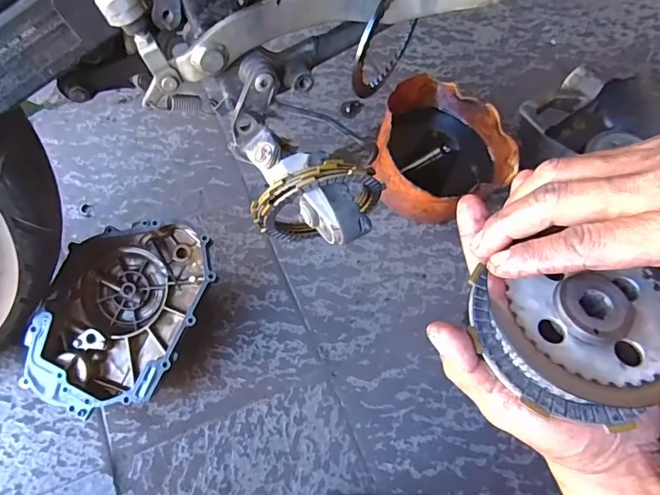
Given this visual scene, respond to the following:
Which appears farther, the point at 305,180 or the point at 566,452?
the point at 305,180

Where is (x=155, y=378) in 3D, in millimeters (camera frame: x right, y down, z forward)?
(-211, 159, 536)

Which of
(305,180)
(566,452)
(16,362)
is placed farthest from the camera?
(16,362)

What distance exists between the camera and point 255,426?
0.59 meters

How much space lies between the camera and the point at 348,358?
0.63m

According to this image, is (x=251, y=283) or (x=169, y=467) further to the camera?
(x=251, y=283)

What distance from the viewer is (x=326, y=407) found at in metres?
0.60

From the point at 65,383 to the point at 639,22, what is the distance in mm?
1097

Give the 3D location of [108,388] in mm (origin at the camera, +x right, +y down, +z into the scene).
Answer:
(-287, 183, 568)

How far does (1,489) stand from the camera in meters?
0.54

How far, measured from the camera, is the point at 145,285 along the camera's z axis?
63.1 cm

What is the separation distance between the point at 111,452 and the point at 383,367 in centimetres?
37.3

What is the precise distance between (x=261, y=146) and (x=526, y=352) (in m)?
0.26

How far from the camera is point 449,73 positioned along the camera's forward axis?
81.9cm

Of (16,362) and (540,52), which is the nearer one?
(16,362)

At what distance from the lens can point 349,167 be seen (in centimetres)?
36.8

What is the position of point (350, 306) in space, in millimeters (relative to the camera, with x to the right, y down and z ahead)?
(28, 85, 658)

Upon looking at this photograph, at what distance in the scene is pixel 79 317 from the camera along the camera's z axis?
0.59 metres

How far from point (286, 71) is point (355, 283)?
36.1 cm

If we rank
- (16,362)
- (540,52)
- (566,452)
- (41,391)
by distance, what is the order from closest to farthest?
(566,452), (41,391), (16,362), (540,52)

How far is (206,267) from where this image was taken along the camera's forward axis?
0.57 meters

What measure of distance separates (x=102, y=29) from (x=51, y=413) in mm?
506

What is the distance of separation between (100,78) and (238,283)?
0.34 metres
